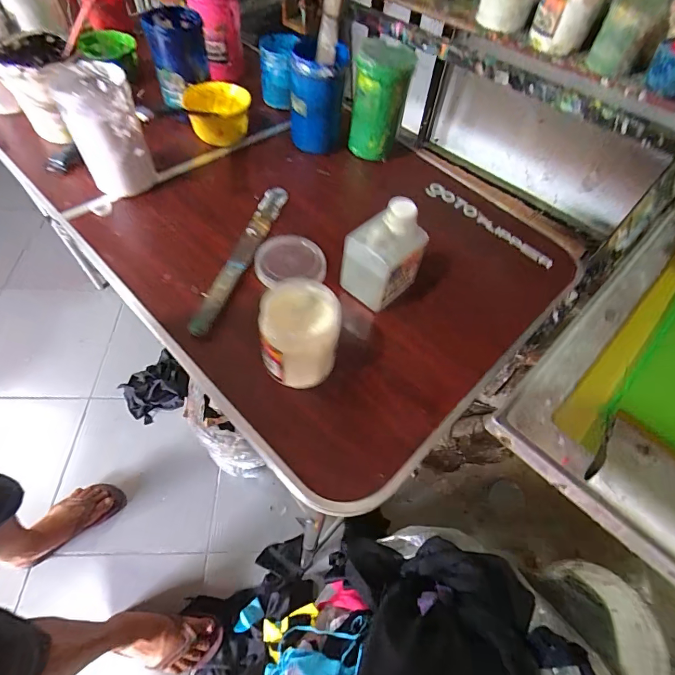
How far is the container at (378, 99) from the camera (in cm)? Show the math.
Edges: (391, 39), (359, 158)
Actual span: about 21.7 cm
Span in the image = sqrt((391 - 359)^2 + (158 - 39)^2) = 123 px
Focal length: about 390 px
Depth = focal length * actual span / span in the image = 390 * 21.7 / 123 = 68.8 cm
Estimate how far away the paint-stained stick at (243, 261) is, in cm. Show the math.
Edges: (282, 187), (194, 336)
Actual span: about 25.1 cm
Span in the image = sqrt((282 - 194)^2 + (336 - 187)^2) = 173 px
Depth = focal length * actual span / span in the image = 390 * 25.1 / 173 = 56.6 cm
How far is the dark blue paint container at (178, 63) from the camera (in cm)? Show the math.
Edges: (153, 9), (182, 106)
Actual span: about 18.0 cm
Span in the image = sqrt((182 - 153)^2 + (106 - 9)^2) = 101 px
Depth = focal length * actual span / span in the image = 390 * 18.0 / 101 = 69.5 cm
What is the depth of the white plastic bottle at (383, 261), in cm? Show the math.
Edges: (343, 290), (421, 226)
Actual span: about 13.2 cm
Span in the image = sqrt((421 - 343)^2 + (290 - 226)^2) = 101 px
Depth = focal length * actual span / span in the image = 390 * 13.2 / 101 = 51.0 cm
